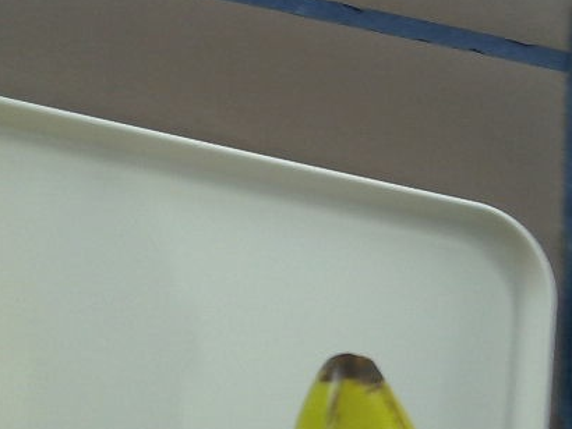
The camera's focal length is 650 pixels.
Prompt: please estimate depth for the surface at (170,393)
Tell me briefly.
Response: Approximately 0.228 meters.

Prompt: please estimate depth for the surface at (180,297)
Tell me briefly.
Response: Approximately 0.236 meters.

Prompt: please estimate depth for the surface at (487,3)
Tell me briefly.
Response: Approximately 0.268 meters.

